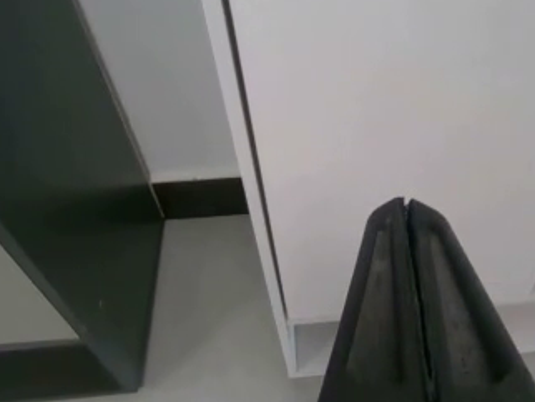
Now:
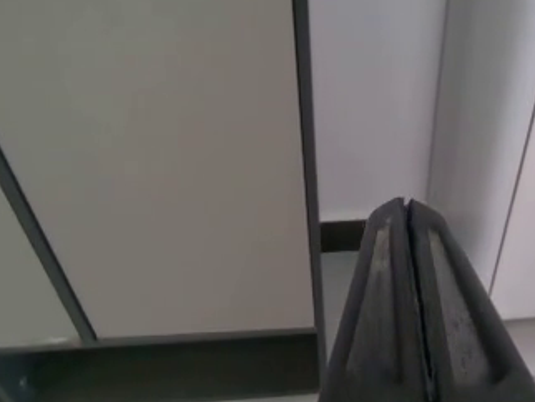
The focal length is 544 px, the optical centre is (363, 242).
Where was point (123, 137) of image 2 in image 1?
out of view
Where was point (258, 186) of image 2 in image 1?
out of view
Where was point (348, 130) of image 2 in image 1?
[149, 83]
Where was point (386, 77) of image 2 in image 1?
[175, 18]
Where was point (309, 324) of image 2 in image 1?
[73, 334]
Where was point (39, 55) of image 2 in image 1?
out of view
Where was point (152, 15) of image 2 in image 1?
out of view
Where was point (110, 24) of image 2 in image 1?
out of view
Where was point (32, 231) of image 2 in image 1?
out of view
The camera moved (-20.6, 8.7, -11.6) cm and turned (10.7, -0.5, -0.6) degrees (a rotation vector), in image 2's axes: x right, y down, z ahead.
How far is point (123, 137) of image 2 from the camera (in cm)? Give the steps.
Match in image 1: out of view, so can't triangulate
Depth by eye ~ 40.7 cm
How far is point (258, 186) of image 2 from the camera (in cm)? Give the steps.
Match in image 1: out of view, so can't triangulate
Depth by eye ~ 45.7 cm
